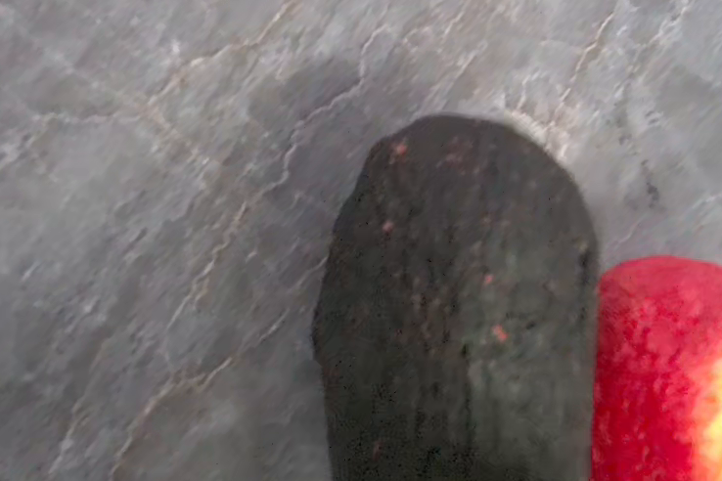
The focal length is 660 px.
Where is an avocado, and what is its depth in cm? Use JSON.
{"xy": [456, 306], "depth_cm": 10.5}
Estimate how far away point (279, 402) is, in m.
0.141
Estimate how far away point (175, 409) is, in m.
0.135
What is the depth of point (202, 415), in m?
0.137
